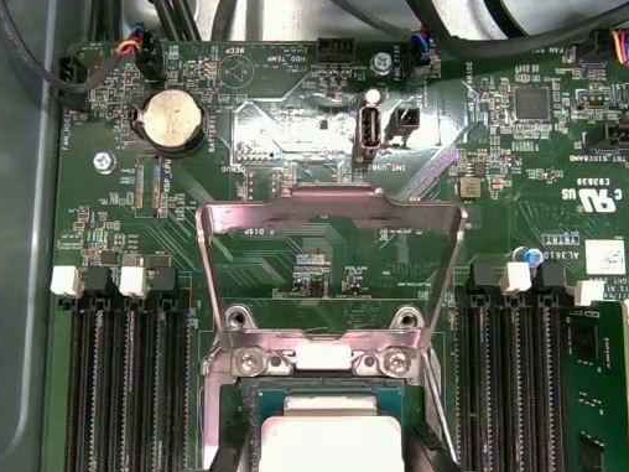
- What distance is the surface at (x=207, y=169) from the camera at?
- Roughly 16.5 centimetres.
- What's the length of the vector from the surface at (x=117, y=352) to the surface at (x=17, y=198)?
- Roughly 5.6 centimetres.
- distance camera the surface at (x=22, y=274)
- Roughly 14.8 centimetres.
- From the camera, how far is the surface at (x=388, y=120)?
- Roughly 16.8 centimetres.
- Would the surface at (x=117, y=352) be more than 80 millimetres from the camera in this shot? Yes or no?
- Yes.
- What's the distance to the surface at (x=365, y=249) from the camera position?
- Roughly 16.3 centimetres.
